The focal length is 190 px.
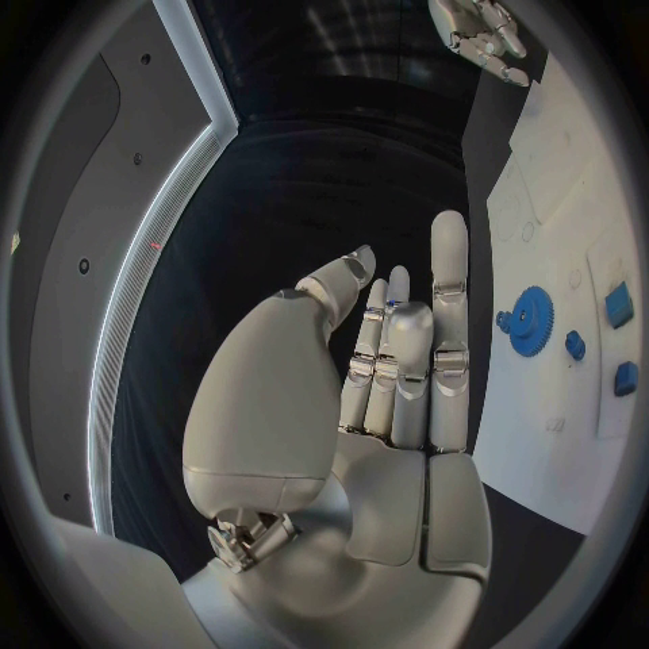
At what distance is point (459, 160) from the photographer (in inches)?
27.40

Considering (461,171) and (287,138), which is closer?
(461,171)

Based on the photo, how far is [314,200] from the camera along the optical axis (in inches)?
30.73

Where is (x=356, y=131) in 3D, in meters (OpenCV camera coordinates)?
(0.178, -0.940, 0.873)

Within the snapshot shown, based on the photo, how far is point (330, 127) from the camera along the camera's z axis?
0.931 m

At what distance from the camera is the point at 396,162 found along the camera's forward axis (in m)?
0.753

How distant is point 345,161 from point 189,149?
4.349 ft

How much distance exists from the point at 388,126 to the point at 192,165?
1.513 m

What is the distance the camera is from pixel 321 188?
2.603 ft

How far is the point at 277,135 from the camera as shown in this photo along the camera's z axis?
1.037 metres

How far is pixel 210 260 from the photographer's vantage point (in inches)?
32.75

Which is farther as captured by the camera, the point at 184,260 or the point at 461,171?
the point at 184,260

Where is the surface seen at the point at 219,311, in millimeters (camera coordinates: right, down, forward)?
(-476, -46, 733)

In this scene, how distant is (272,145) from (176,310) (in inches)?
41.75

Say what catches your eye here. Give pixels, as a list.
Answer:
- gear (529, 322)

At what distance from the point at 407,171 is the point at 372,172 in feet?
0.582

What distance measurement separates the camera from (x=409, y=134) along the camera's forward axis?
800mm
